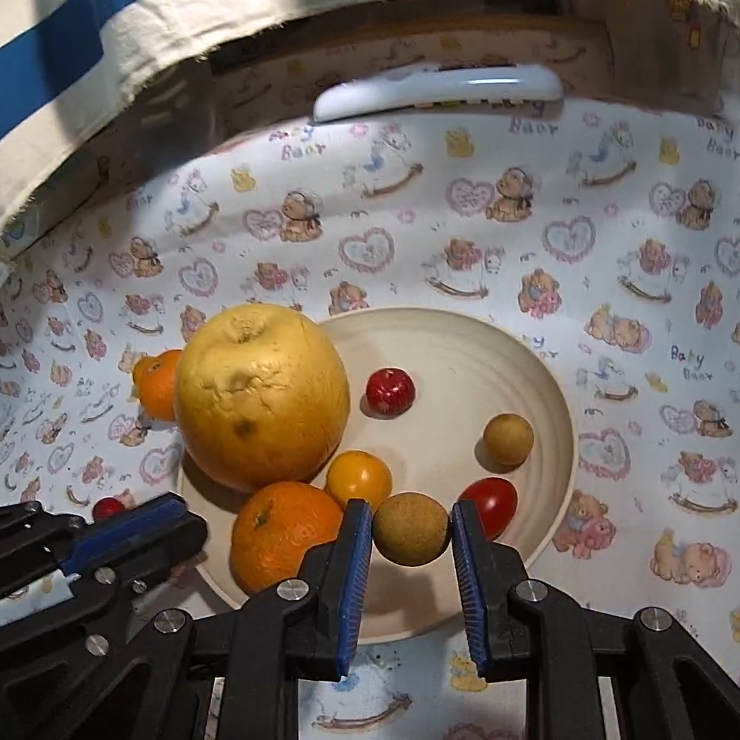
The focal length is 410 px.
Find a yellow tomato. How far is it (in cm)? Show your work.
Location: (359, 479)
Edges: (325, 480), (392, 480)
Size in the image = 392 − 325 = 67 px
Real size ≈ 2.8 cm
Depth = focal length × real size ÷ size in the image = 410 × 2.8 ÷ 67 = 17.1 cm
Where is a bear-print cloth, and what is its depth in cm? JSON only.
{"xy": [681, 328], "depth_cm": 24.5}
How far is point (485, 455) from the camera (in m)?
0.198
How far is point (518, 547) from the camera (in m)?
0.153
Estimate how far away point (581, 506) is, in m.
0.175
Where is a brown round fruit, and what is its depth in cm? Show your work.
Location: (508, 440)
Edges: (501, 414), (517, 468)
Size in the image = √((517 − 501)² + (468 − 414)²) = 56 px
Real size ≈ 2.6 cm
Depth = focal length × real size ÷ size in the image = 410 × 2.6 ÷ 56 = 19.0 cm
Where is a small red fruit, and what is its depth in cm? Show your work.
Location: (390, 392)
Edges: (365, 392), (415, 392)
Size in the image = 415 − 365 = 50 px
Real size ≈ 2.6 cm
Depth = focal length × real size ÷ size in the image = 410 × 2.6 ÷ 50 = 21.3 cm
